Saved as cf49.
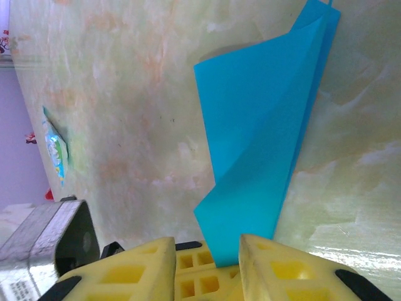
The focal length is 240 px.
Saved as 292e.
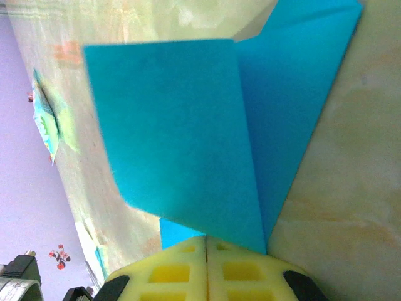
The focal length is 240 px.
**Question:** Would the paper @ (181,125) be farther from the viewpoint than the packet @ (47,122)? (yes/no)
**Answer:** No

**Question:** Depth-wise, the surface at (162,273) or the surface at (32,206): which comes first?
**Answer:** The surface at (162,273)

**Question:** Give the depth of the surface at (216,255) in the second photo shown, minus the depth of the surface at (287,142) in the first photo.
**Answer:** -2 in

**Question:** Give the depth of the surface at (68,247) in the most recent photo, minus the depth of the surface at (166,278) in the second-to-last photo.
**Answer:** 24 in

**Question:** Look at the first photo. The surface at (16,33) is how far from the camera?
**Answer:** 21 in

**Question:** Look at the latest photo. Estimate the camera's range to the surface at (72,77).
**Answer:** 9 in

